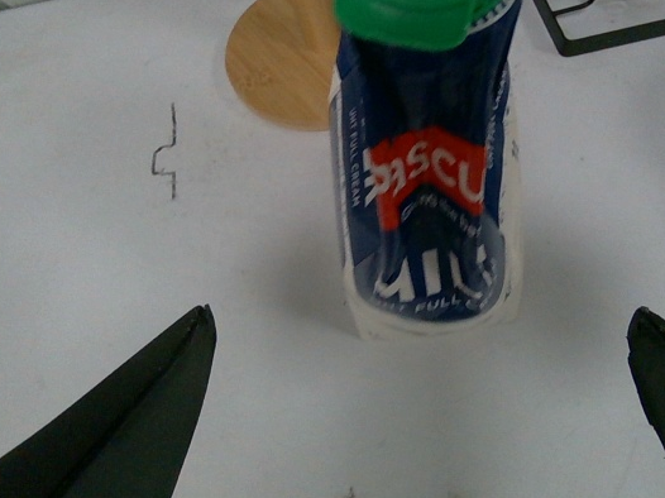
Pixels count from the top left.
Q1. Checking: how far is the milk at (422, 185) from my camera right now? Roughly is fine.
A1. 10 cm.

